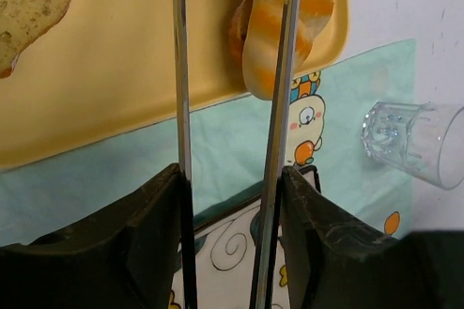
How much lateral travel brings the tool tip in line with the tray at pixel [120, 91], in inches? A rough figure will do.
left by 3
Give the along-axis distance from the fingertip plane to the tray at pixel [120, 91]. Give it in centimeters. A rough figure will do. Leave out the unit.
8
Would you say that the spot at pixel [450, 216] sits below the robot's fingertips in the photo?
yes
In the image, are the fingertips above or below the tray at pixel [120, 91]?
below
